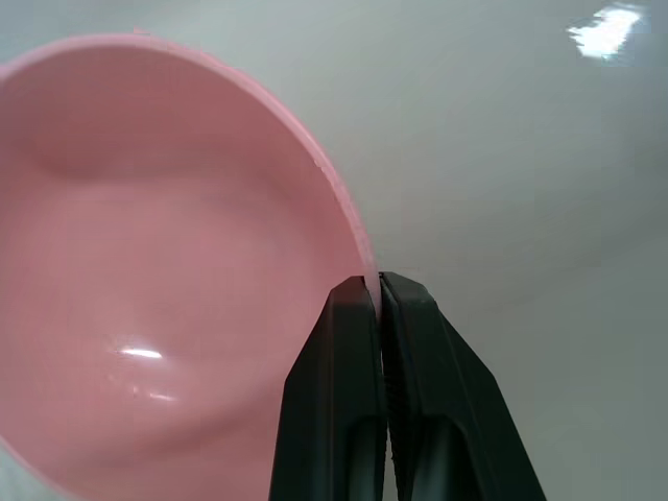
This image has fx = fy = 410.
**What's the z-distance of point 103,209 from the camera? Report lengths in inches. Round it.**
5 inches

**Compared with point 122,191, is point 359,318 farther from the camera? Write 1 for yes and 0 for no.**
0

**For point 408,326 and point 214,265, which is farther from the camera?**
point 214,265

